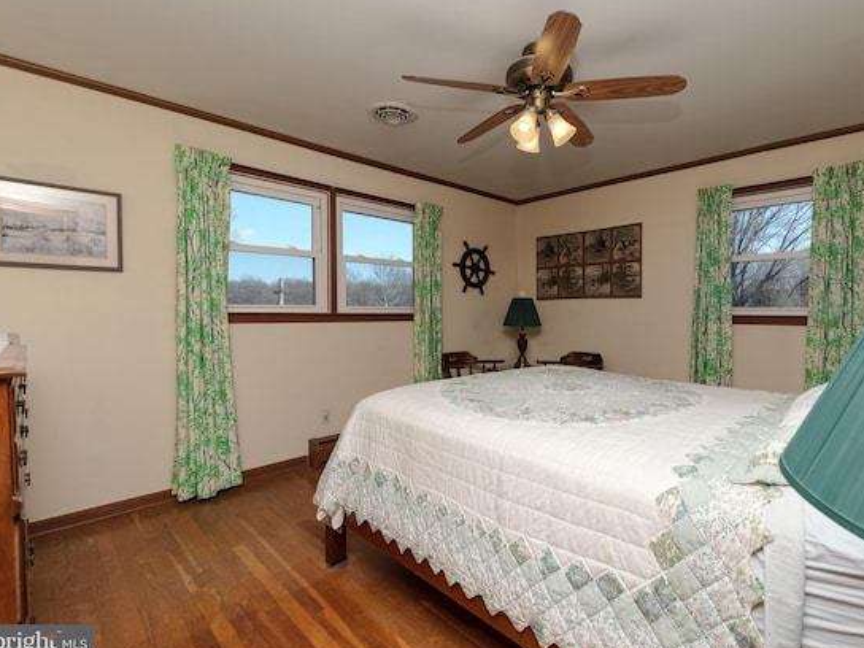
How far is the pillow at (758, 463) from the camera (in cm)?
111.1
